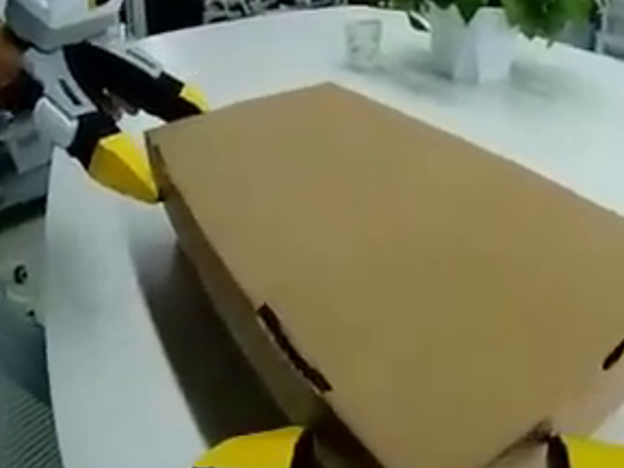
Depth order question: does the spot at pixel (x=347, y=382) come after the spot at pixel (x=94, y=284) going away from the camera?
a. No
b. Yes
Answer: a
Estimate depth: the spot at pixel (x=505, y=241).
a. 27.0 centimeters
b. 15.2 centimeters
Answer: b
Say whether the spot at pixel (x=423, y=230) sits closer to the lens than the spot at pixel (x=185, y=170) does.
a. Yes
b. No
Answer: a
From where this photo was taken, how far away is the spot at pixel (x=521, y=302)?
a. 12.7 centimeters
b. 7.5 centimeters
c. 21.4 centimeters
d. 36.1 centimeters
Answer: a
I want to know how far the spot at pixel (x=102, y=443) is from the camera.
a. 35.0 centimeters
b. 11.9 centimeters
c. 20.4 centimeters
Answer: c
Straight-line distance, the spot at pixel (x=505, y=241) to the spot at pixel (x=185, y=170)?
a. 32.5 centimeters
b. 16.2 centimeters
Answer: b
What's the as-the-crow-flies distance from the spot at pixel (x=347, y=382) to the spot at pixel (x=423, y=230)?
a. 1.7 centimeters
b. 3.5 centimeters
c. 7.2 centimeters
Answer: c
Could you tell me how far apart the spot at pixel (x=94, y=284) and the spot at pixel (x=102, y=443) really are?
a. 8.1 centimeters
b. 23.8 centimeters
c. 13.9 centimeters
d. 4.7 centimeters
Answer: c
